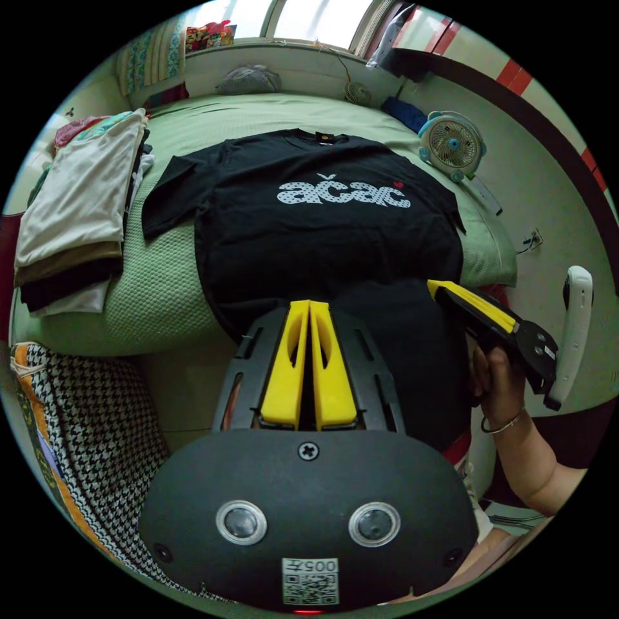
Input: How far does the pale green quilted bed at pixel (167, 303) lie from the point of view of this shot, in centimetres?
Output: roughly 18.7cm
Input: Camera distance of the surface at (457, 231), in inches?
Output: roughly 12.9in
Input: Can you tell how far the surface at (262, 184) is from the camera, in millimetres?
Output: roughly 244mm
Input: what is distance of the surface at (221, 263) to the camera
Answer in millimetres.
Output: roughly 201mm
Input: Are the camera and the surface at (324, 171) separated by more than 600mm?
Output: no
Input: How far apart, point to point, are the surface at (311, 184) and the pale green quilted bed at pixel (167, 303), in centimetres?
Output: roughly 29.4cm
